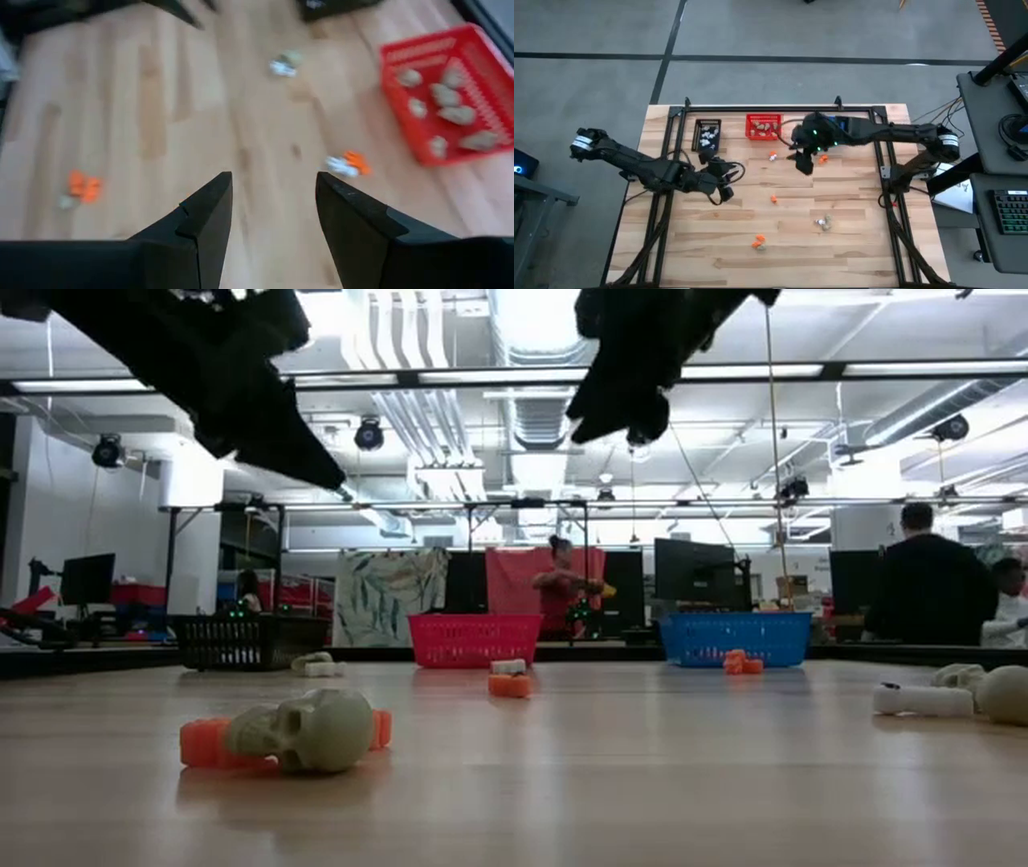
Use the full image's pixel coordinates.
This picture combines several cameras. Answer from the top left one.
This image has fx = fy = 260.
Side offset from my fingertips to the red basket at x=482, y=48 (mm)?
Should be 244 mm to the right.
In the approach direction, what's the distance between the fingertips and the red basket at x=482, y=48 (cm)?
21 cm in the pointing direction.
